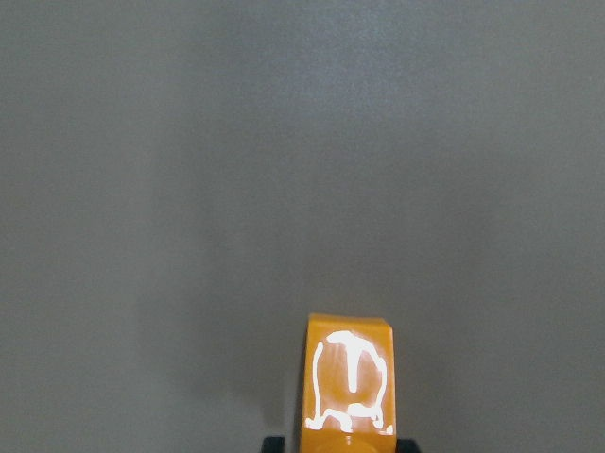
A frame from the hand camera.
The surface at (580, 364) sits 7.0 inches from the camera.
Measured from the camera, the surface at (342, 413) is 5.7 inches away.
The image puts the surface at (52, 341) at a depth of 7.2 inches.
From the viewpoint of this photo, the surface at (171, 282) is 7.2 inches away.
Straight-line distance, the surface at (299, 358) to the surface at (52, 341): 4.1 inches.
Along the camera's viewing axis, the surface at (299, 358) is 7.1 inches out.
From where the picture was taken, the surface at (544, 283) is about 7.1 inches away.
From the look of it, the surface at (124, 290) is 7.2 inches from the camera.
